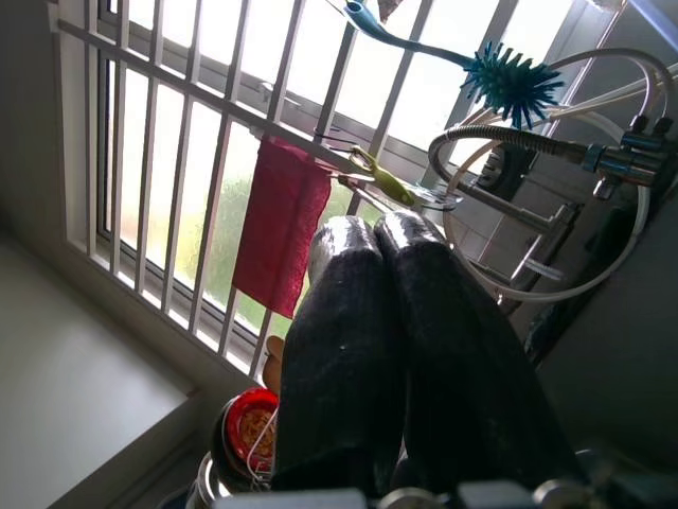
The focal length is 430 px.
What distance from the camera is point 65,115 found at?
3.421 feet

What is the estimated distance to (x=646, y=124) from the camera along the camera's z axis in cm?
32.7

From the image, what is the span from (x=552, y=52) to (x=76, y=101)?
1.08m

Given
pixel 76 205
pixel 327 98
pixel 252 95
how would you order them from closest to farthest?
pixel 327 98
pixel 252 95
pixel 76 205

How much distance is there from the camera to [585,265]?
516 mm

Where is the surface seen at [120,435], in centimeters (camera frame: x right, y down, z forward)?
(-49.3, 41.9, 94.0)

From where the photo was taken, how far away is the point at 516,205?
55.6cm

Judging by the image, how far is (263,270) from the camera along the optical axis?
34.79 inches

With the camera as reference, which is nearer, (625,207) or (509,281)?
(625,207)

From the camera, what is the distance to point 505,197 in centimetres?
57.5

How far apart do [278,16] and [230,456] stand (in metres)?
0.84

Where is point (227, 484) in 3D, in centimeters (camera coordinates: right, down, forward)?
(-21.2, 44.9, 79.8)

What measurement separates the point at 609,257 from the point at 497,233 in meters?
0.16

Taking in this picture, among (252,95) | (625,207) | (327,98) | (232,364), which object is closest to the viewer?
(625,207)

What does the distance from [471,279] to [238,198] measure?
2.963 feet

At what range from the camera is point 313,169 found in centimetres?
75.4

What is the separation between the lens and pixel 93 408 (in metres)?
0.97

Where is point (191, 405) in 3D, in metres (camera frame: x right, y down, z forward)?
(-0.383, 0.405, 1.087)

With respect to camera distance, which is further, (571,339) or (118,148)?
(118,148)

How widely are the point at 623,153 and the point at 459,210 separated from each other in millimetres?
284

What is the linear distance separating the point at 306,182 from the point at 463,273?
719 millimetres

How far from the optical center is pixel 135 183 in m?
1.08
